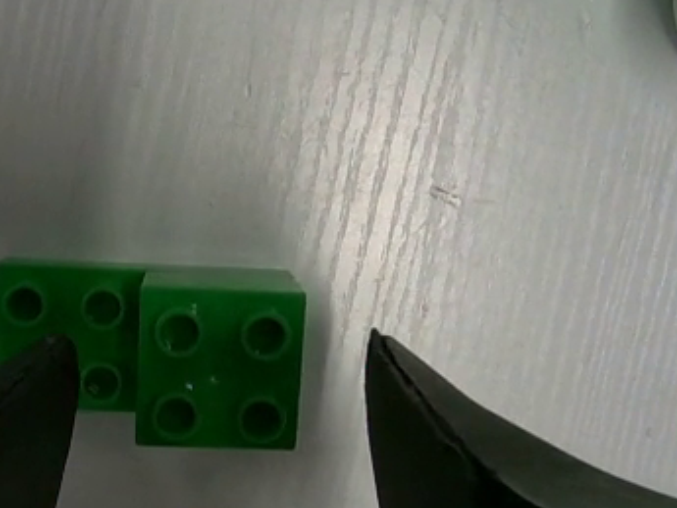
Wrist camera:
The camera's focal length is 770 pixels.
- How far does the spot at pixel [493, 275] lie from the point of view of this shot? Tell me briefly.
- The spot at pixel [493, 275] sits 18.2 centimetres from the camera.
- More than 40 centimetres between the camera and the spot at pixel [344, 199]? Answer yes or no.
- No
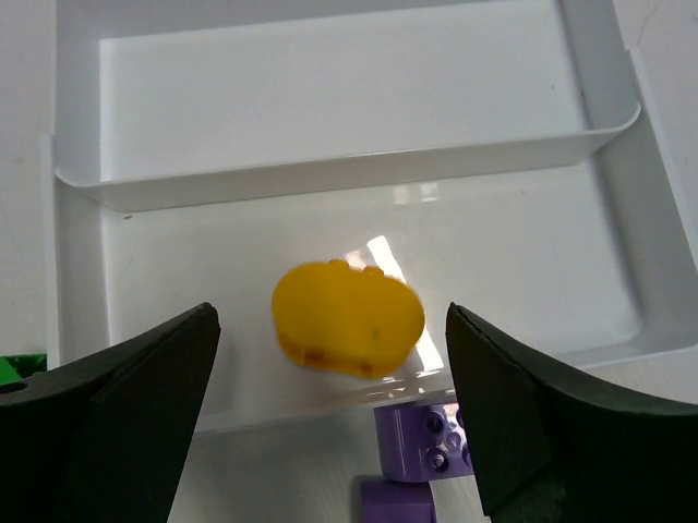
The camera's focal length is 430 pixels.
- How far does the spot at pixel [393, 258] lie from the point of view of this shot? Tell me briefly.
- The spot at pixel [393, 258] sits 21.6 centimetres from the camera.
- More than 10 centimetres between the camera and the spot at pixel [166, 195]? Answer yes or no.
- Yes
